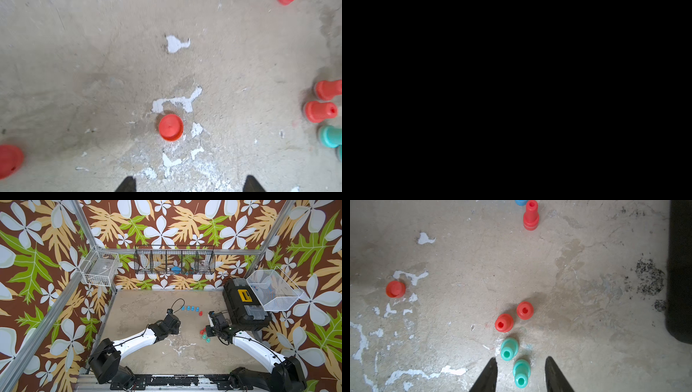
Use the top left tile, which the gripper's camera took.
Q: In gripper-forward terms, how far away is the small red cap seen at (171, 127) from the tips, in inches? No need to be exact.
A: 4in
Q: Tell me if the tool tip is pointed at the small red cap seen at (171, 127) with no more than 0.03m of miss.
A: no
